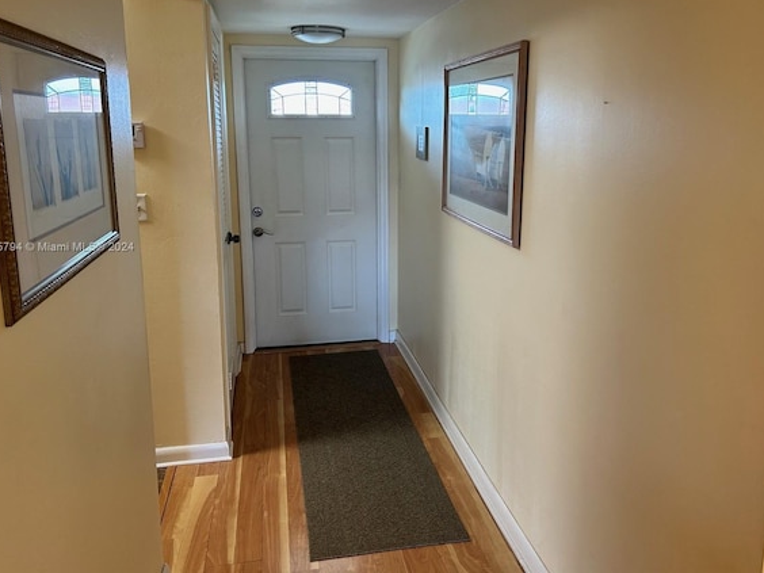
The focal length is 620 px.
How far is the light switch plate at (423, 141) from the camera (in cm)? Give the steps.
Edges: (423, 126), (422, 160)
Actual size: about 18.9 cm
Size in pixels = sqrt((423 - 422)^2 + (160 - 126)^2) = 34 px
Distance = focal length * actual size / size in pixels = 620 * 18.9 / 34 = 344.6 cm
